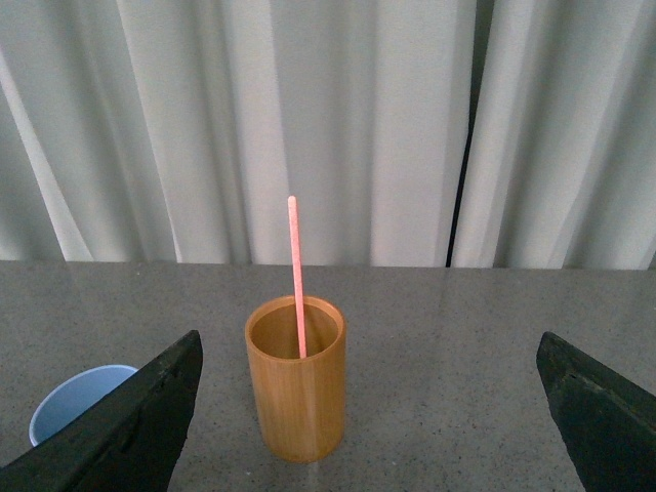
Question: Estimate how far from the lens the chopstick @ (295, 272) is.
Answer: 35.2 centimetres

Question: Need depth of the holder @ (297, 401) from the camera.
Answer: 31.8 centimetres

Question: How far does the point at (434, 178) lie from the point of view of this shot?
Answer: 57.0 centimetres

Question: In this image, which is closer: the point at (187, 476) or the point at (572, 35)?
Answer: the point at (187, 476)

Question: I need to know: is the point at (605, 236) nearer the camera than the point at (603, 81) is? Reply YES or NO.
Answer: NO

Question: Compute the depth of the point at (392, 398) in camera coordinates.
Answer: 42.4 centimetres

Question: How far away from the viewer does the point at (370, 393) sit?
Answer: 42.9 centimetres

Question: Measure the chopstick @ (295, 272) to the holder @ (297, 401), straight line.
Answer: 10.5 centimetres

